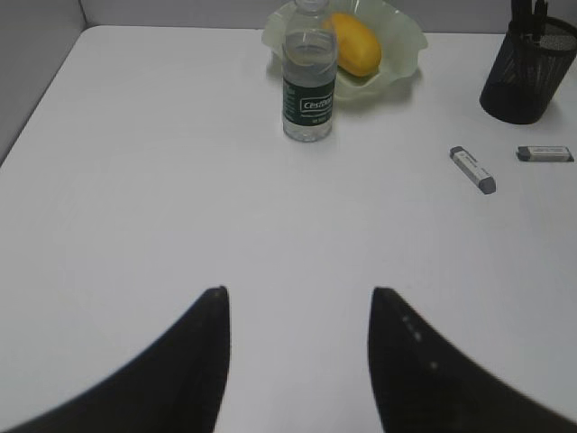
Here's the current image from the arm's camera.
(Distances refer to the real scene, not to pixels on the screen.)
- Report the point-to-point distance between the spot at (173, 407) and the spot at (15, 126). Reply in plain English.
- Best guess: 545 mm.
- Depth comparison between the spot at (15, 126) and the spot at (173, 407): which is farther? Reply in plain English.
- Looks like the spot at (15, 126).
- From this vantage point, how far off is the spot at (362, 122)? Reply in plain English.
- Maybe 546 mm.
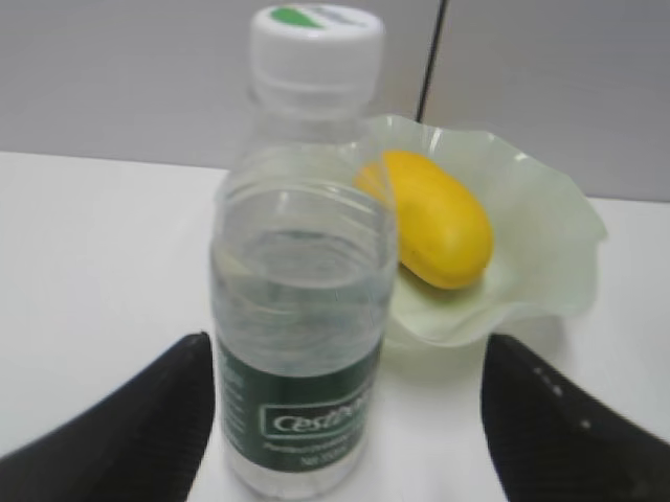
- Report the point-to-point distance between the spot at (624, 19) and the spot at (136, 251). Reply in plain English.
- Best guess: 346 mm.
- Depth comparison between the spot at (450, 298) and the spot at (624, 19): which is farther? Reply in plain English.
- Looks like the spot at (624, 19).
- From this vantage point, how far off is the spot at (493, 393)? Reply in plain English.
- Maybe 111 mm.
